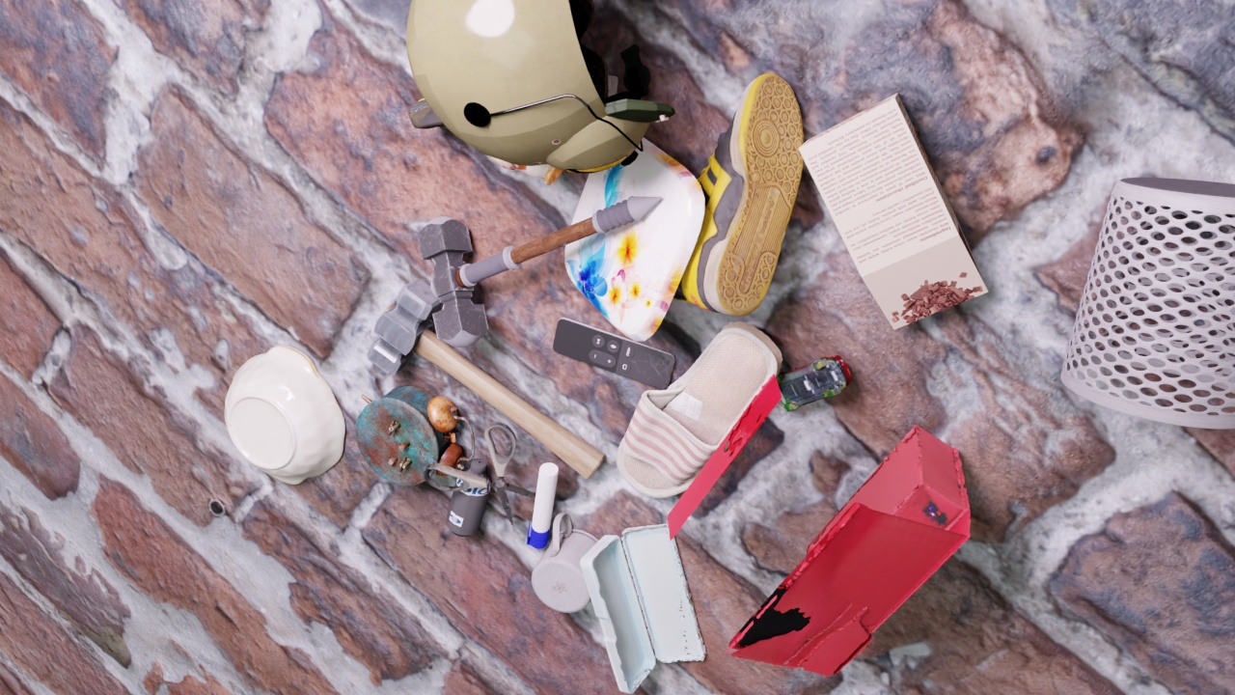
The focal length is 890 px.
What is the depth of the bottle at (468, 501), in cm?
115.1
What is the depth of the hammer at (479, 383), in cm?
108.8
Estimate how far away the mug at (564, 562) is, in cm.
111.9
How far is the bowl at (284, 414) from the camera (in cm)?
121.2
